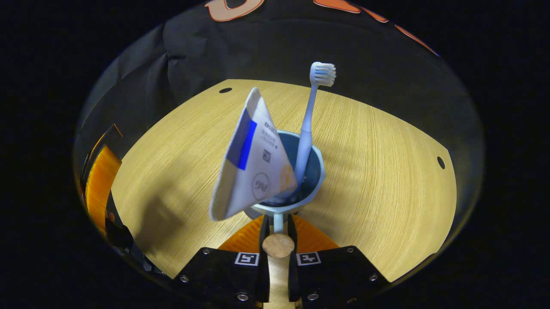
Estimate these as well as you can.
Input: Check if the surface at [368, 129] is closer to camera than the surface at [205, 71]. Answer yes or no.
Output: Yes.
Input: Check if the surface at [233, 86] is closer to camera than the surface at [327, 120]. Answer yes or no.
Output: No.
Input: Check if the surface at [291, 244] is closer to camera than the wooden desk near [378, 172]. Answer yes or no.
Output: Yes.
Input: Check if the surface at [352, 68] is closer to camera than the surface at [173, 139]. Answer yes or no.
Output: Yes.
